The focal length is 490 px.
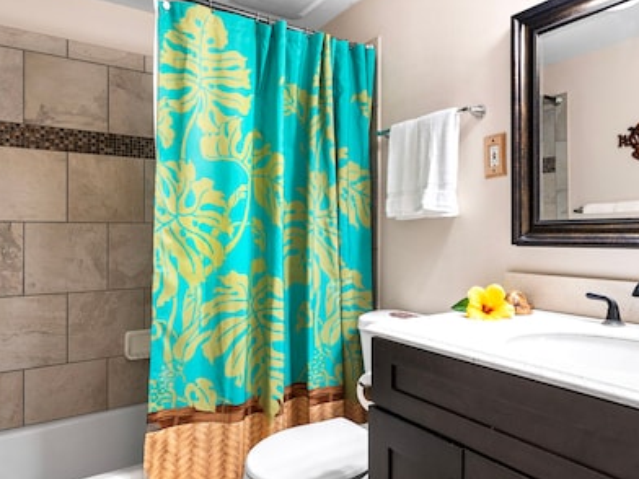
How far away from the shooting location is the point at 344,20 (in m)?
2.43

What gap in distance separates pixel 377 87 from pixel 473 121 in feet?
2.10

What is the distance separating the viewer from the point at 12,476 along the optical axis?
2.08 m

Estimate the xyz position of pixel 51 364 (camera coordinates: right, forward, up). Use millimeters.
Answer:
(-1163, 2238, -549)

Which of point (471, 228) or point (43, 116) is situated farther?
point (43, 116)

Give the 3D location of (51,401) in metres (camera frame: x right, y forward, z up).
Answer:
(-1.17, 2.24, -0.72)

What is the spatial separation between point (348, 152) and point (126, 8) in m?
1.32

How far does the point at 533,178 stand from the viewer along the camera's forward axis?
1483 millimetres

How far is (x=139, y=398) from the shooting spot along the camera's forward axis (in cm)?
242

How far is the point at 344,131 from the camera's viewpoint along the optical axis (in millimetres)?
2110

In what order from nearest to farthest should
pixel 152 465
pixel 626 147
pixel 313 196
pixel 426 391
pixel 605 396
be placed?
1. pixel 605 396
2. pixel 426 391
3. pixel 626 147
4. pixel 152 465
5. pixel 313 196

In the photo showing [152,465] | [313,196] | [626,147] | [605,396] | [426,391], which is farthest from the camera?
[313,196]

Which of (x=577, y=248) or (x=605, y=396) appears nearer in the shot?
(x=605, y=396)

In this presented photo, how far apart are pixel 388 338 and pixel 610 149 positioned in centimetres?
83

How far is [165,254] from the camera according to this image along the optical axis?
5.64 ft

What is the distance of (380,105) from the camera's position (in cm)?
221

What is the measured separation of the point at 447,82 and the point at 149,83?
1.48m

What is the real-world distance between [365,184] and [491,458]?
4.79 feet

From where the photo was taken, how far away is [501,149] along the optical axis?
1.60 metres

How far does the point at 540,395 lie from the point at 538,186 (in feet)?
2.82

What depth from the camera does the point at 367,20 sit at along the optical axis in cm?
227

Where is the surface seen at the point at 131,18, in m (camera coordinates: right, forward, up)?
(-0.89, 2.48, 1.06)

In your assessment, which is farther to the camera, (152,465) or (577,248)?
(152,465)
